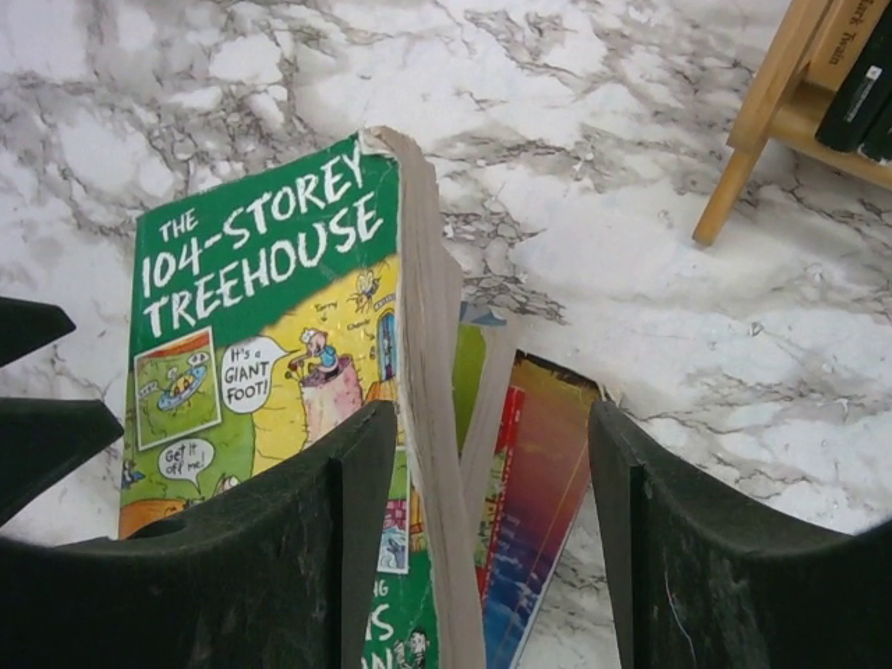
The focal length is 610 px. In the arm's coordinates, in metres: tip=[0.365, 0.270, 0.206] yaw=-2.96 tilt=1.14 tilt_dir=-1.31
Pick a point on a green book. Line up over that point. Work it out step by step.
Green book: at (842, 119)
Where the gripper would land: (554, 453)
Gap right in the picture ~ 0.122 m
Gap up in the picture ~ 0.116 m
Picture right, in the arm's axes = (cos(yaw), sin(yaw)) = (cos(-2.96), sin(-2.96)) = (-0.984, -0.181)
Picture up, in the arm's axes = (-sin(yaw), cos(yaw)) = (0.181, -0.984)
Move = gap right * picture right + gap up * picture up = 0.122 * (-0.984, -0.181) + 0.116 * (0.181, -0.984) = (-0.099, -0.136) m
Goal = tip + move = (0.365, 0.270) + (-0.099, -0.136) = (0.266, 0.134) m
Distance to move = sqrt((-0.099)**2 + (-0.136)**2) = 0.168 m
Lined up before the move (within 0.02 m)? 0.168 >= 0.02, so no
